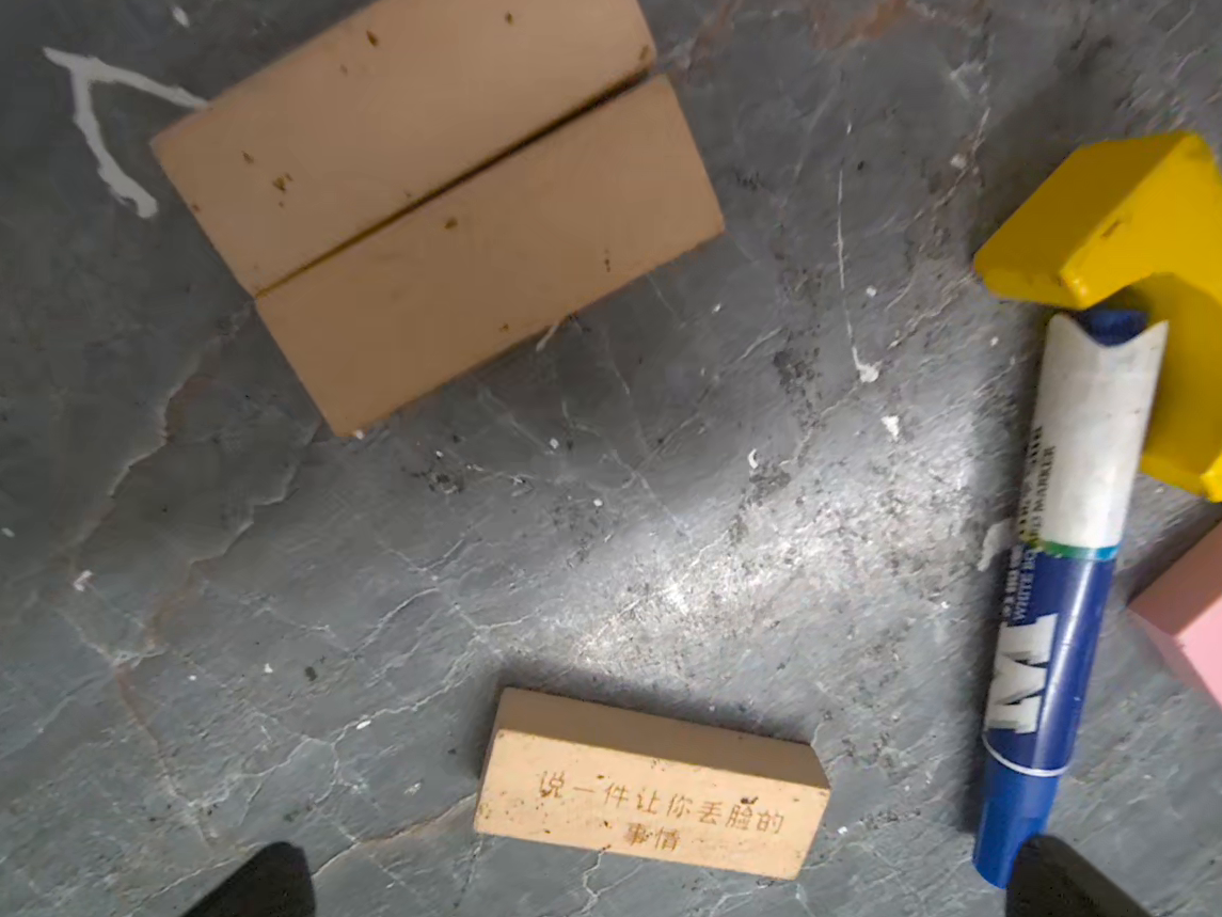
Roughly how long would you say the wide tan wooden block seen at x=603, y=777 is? 7.5cm.
